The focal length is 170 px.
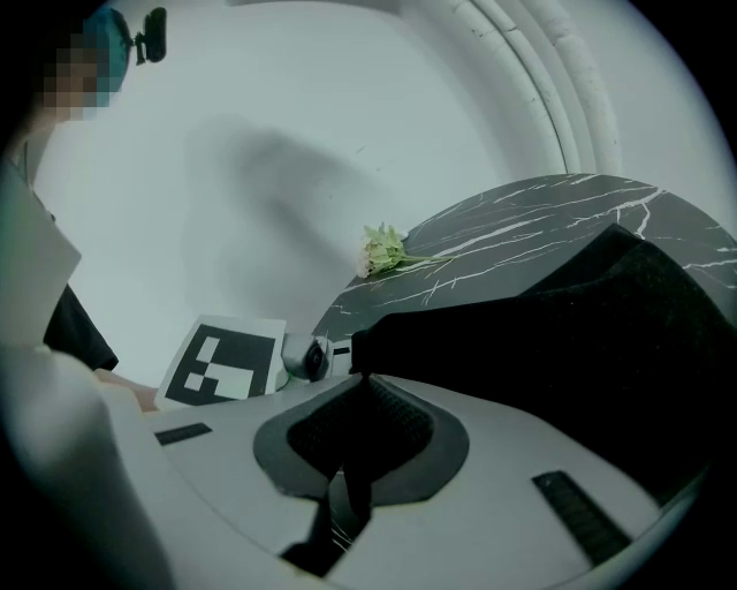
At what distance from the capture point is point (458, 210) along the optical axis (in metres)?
0.41

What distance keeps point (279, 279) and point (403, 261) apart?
0.35m

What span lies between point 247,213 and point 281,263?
16.8cm

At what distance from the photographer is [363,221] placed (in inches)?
19.38

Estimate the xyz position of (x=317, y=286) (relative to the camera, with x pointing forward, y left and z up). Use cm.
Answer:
(50.6, 15.2, 2.0)

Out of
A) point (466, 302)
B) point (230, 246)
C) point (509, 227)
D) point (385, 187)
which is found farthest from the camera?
point (385, 187)

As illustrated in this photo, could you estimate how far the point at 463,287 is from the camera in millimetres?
226

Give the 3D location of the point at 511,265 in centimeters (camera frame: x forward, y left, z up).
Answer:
(19.2, -19.0, 3.6)

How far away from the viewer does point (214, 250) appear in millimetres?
385

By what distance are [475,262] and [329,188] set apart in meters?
0.42

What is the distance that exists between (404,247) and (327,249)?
0.716 feet

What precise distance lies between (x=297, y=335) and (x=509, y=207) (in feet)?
1.38

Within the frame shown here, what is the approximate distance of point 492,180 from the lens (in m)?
0.53

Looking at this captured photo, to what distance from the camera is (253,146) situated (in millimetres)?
336

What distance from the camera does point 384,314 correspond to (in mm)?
306

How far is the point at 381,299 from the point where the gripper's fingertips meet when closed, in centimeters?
24.7

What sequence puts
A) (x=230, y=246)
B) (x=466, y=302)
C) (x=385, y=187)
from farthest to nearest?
(x=385, y=187)
(x=230, y=246)
(x=466, y=302)

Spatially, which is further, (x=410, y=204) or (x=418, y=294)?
(x=410, y=204)

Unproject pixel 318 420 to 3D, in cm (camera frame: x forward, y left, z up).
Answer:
(6.6, 2.2, -5.7)

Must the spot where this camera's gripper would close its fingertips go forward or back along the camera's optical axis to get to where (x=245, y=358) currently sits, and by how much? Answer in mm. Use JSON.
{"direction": "back", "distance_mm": 19}

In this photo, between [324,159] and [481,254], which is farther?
[324,159]

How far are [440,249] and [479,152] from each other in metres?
0.56

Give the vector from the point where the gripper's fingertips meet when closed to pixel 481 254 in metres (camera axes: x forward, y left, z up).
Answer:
(0.140, -0.188, 0.115)

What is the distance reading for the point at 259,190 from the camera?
1.260 feet

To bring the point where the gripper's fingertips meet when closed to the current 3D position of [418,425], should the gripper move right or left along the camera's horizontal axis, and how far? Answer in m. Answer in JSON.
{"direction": "right", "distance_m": 0.030}

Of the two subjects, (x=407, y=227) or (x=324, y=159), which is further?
(x=407, y=227)

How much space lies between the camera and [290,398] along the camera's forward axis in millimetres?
71
